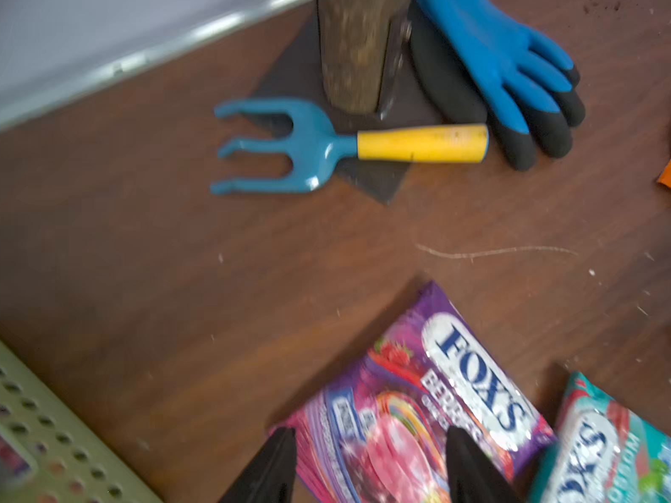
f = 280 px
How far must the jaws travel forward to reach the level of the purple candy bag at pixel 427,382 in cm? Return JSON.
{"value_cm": 7.5}

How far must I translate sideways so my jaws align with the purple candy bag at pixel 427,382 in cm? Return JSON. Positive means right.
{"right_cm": 4.1}

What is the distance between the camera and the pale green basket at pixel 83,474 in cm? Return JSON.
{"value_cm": 15.4}

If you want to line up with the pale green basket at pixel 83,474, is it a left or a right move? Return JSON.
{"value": "left"}

